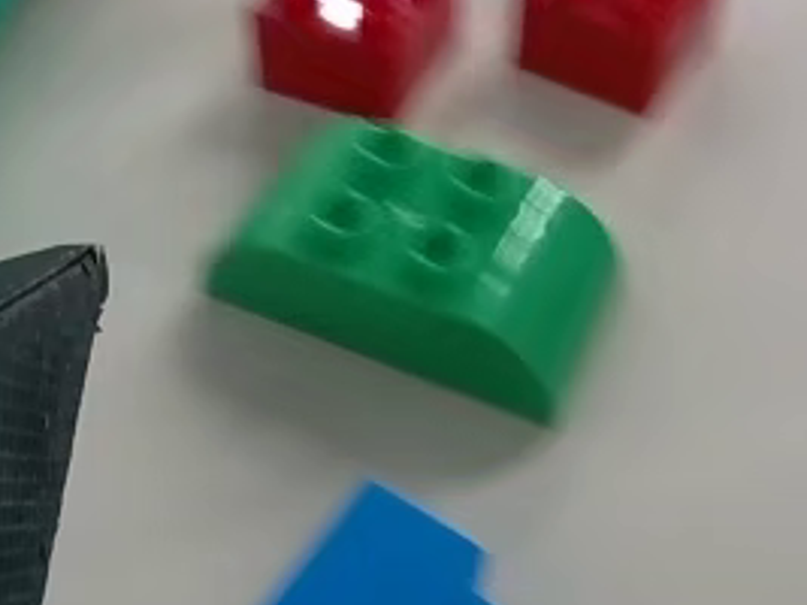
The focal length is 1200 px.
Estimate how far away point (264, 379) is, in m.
0.187
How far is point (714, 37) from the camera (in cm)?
24.0
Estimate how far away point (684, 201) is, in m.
0.209
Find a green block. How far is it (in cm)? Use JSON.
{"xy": [439, 261], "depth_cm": 18.4}
